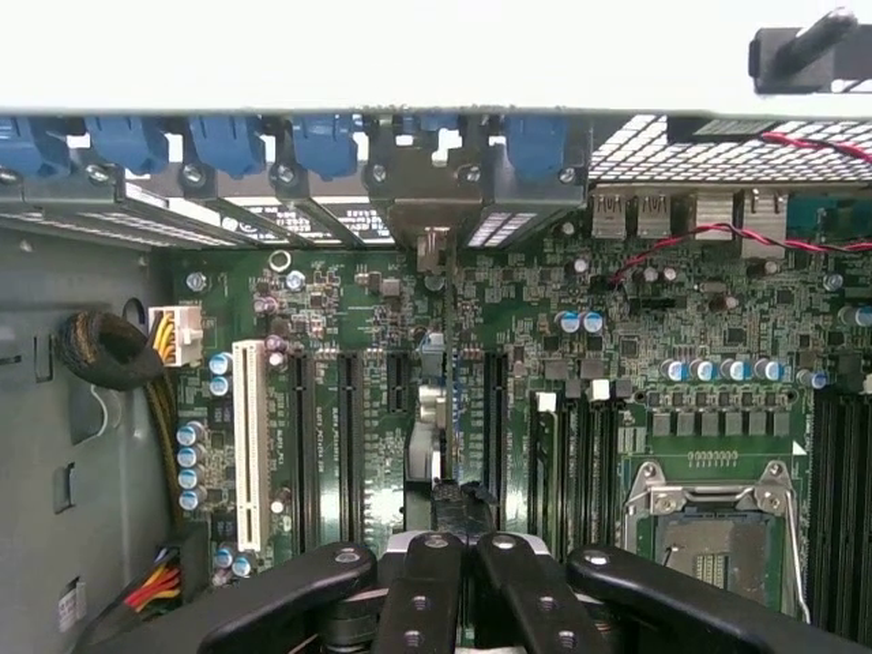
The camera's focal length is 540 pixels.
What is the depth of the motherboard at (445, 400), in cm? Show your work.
Real span ≈ 27.4 cm
Opposite edges: (178, 386), (814, 420)
Span in the image = √((814 - 178)² + (420 - 386)²) = 637 px
Depth = focal length × real span / span in the image = 540 × 27.4 / 637 = 23.2 cm
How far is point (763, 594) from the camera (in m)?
0.234
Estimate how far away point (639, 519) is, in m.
0.232
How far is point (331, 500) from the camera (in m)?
0.230
